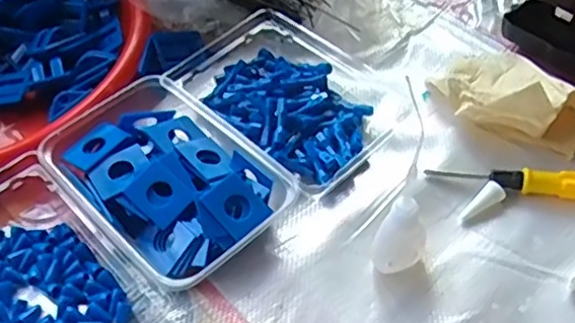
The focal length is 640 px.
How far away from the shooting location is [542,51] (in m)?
0.53

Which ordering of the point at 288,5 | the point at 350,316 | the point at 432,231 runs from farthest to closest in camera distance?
1. the point at 288,5
2. the point at 432,231
3. the point at 350,316

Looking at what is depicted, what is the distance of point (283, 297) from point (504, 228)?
159 millimetres

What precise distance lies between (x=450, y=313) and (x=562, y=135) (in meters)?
0.17

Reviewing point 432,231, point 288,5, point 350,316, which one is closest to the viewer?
point 350,316

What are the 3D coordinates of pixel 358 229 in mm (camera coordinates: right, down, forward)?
(49, 47, 441)

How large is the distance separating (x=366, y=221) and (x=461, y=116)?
4.42 inches

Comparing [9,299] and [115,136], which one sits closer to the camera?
[9,299]

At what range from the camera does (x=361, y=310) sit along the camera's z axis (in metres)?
0.40

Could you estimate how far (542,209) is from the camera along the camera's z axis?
0.44 metres

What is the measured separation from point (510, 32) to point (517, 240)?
199 mm

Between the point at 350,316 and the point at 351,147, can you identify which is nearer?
the point at 350,316

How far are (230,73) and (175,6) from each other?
9.5 cm

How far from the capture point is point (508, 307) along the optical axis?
39.8 centimetres

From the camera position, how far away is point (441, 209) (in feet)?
1.47

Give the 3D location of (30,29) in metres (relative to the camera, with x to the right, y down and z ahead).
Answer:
(-0.226, -0.116, 0.563)

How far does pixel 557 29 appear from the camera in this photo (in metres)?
0.54

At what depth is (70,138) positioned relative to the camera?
1.516ft

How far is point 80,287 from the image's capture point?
1.360 feet

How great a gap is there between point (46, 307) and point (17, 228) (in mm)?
65

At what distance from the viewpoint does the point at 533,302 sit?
39.9cm

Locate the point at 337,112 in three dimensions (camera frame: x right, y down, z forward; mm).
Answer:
(39, -38, 503)

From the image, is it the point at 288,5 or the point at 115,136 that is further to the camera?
the point at 288,5
